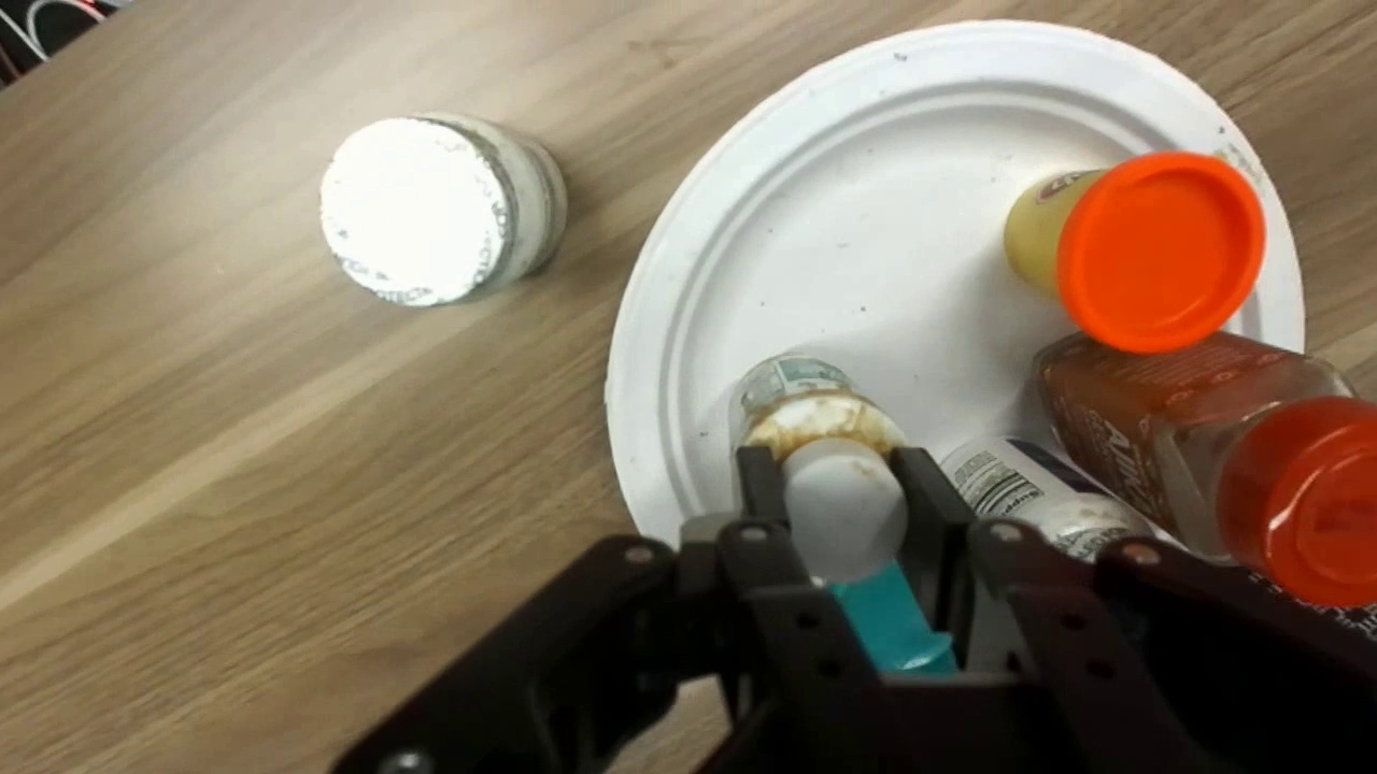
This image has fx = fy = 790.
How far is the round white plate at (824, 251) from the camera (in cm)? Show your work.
Physical size ≈ 13.1 cm
Opposite edges: (862, 47), (978, 435)
Apparent size = √((978 − 862)² + (435 − 47)²) = 405 px
Distance = focal length × physical size ÷ apparent size = 790 × 13.1 ÷ 405 = 25.6 cm
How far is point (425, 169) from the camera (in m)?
0.163
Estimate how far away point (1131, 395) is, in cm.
20.6
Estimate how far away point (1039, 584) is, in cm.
10.9
